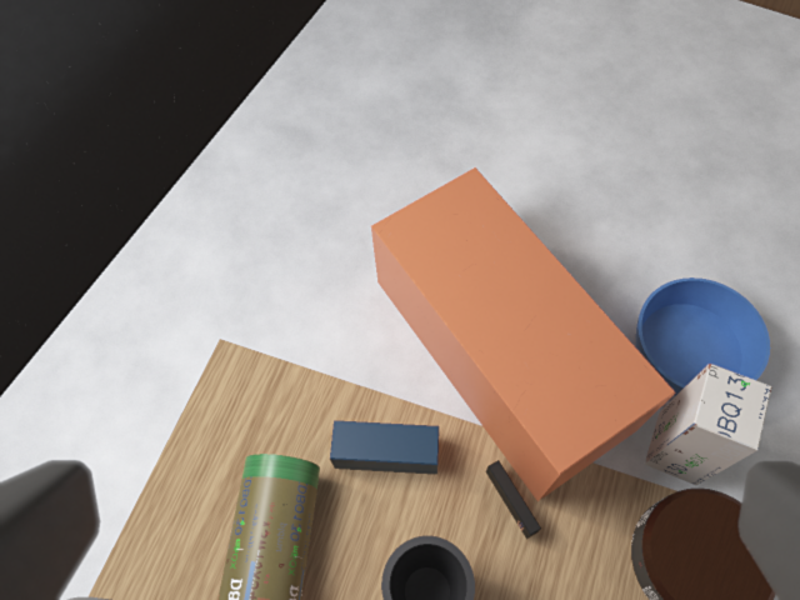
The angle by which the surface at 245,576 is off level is 13°.
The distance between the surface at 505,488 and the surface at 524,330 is 11.2 centimetres.
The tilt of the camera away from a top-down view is 27°.
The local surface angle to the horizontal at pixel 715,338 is 0°.
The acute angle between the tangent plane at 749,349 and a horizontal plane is 77°.
